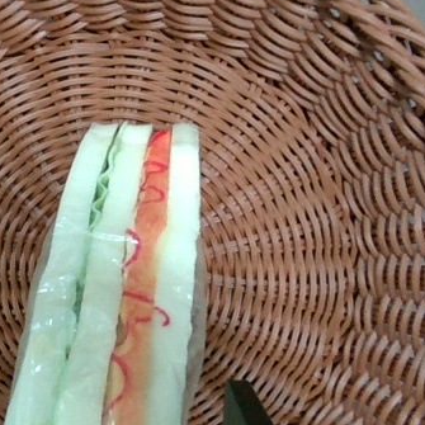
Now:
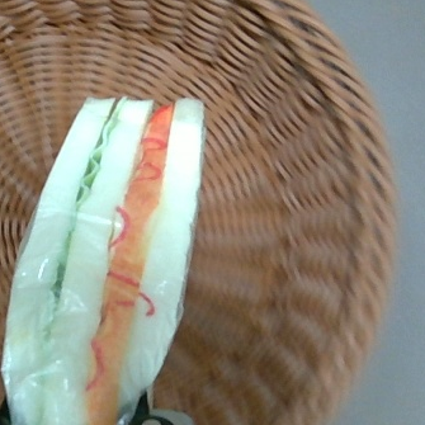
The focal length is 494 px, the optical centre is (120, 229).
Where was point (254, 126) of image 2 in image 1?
[326, 158]
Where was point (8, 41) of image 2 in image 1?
[38, 48]
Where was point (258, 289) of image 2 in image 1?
[321, 343]
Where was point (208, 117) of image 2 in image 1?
[273, 145]
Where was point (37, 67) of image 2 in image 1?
[73, 81]
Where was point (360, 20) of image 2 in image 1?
out of view
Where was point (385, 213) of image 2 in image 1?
out of view
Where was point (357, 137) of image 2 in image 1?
out of view
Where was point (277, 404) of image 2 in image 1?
out of view
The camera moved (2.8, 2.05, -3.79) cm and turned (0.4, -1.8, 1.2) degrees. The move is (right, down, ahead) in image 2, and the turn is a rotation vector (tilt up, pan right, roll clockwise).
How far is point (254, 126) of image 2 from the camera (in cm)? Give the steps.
In image 1: (326, 158)
Lens distortion: small
Without the rotation = (326, 158) rotated by (-0.4, 1.8, -1.2) degrees = (343, 156)
Shift in x = 343 - 254 = 89 px
Pixels from centre = 343 - 120 = 223 px
Depth = (focal length · move right - pixels from centre · move ahead) / shift = (494 · 2.8 - 223 · (-3.79)) / 89 = (1383.2 - (-845.17)) / 89 = 2228.37 / 89 = 25.0 cm
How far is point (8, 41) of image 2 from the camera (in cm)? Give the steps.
In image 1: (38, 48)
Lens distortion: small
Without the rotation = (38, 48) rotated by (-0.4, 1.8, -1.2) degrees = (50, 54)
Shift in x = 50 - 8 = 42 px
Pixels from centre = 50 - 120 = -70 px
Depth = (focal length · move right - pixels from centre · move ahead) / shift = (494 · 2.8 - (-70) · (-3.79)) / 42 = (1383.2 - 265.3) / 42 = 1117.9 / 42 = 26.6 cm
